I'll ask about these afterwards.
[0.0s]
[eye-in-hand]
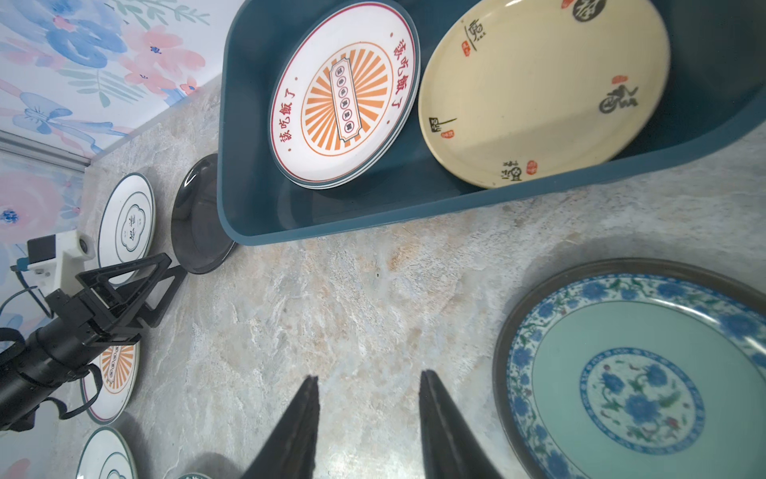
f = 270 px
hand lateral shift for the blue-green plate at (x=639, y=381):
7 inches to the right
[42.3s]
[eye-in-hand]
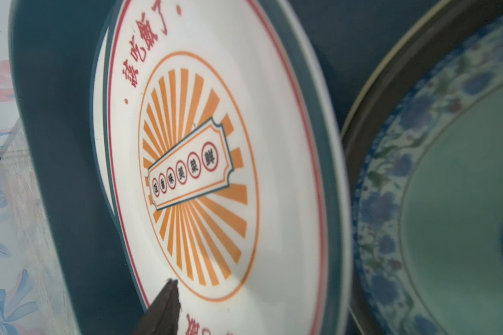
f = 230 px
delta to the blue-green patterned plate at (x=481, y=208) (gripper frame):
3 inches to the right, 2 inches up and 0 inches back
